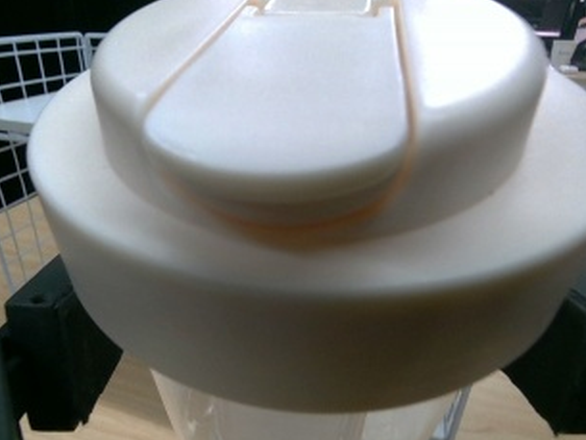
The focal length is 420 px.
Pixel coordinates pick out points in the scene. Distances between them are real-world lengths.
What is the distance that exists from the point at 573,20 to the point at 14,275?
1938mm

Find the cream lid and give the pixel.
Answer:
[327, 208]

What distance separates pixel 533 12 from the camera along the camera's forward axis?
1625 millimetres

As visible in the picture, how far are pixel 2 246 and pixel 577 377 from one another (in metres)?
0.61

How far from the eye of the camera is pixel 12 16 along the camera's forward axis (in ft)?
3.74

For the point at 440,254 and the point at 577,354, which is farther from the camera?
the point at 577,354

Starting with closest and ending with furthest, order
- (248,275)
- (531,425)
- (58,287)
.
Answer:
(248,275), (58,287), (531,425)

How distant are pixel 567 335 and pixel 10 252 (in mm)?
585

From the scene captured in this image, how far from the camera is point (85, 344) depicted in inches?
2.83

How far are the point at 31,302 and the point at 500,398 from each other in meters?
0.37

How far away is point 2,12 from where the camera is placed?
111.6 centimetres

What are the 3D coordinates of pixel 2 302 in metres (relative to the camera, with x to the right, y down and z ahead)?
(-0.304, 0.087, 0.416)

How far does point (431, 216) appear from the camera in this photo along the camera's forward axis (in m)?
0.05

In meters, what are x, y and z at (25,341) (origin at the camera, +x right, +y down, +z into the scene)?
(-0.044, 0.020, 0.065)

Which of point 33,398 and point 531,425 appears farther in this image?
point 531,425

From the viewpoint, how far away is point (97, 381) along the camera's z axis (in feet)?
0.25

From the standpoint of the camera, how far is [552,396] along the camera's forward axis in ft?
0.25

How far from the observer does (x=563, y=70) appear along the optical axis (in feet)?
4.78
